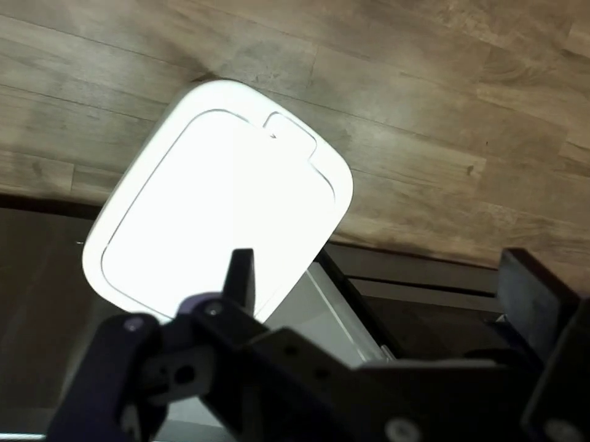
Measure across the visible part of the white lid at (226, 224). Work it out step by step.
True size ≈ 31.4 cm
Endpoints: (133, 162), (301, 275)
Size in pixels = √((301 - 133)² + (275 - 162)²) = 202 px
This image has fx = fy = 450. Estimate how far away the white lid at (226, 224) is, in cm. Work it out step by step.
Distance from the camera = focal length × true size / size in pixels = 450 × 31.4 / 202 = 70.0 cm
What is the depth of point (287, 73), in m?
1.208
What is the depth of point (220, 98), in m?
0.616
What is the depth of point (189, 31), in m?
1.111
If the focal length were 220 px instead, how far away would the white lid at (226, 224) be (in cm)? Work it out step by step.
Distance from the camera = focal length × true size / size in pixels = 220 × 31.4 / 202 = 34.2 cm
